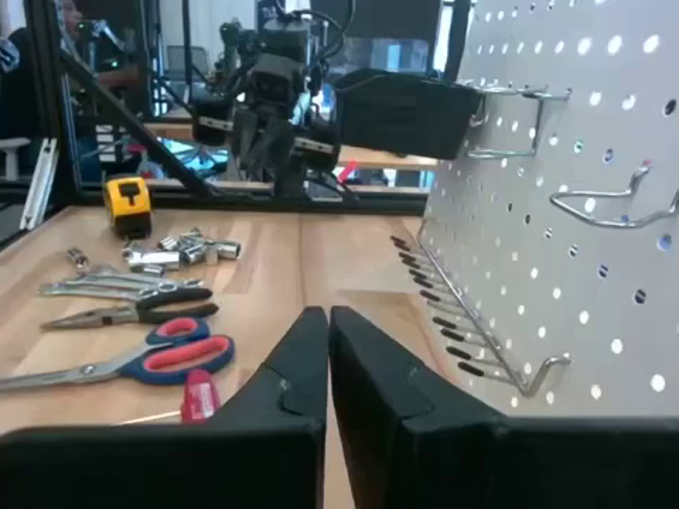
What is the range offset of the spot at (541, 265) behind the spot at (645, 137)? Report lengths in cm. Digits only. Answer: 6.8
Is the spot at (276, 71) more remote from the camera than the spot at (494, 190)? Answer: yep
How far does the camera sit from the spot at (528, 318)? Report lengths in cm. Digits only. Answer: 29.8
